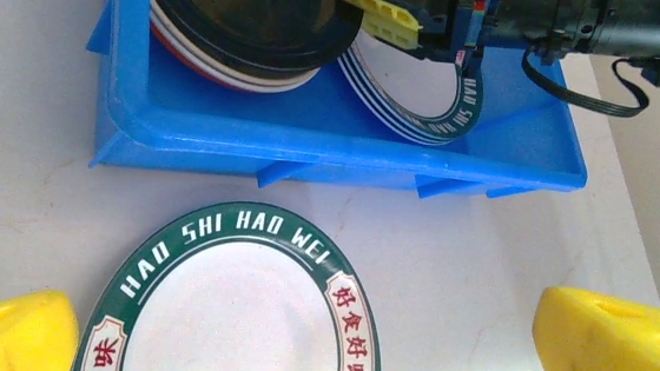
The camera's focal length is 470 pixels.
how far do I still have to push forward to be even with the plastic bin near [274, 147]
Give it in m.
The plastic bin near [274, 147] is 0.103 m ahead.
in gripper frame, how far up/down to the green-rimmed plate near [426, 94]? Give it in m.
You'd move 0.063 m down.
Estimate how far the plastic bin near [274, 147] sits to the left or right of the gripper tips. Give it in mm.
Best guess: 12 mm to the left.
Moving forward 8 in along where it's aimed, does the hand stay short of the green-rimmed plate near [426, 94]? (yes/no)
yes
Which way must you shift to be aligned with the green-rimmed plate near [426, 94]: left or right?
Right.
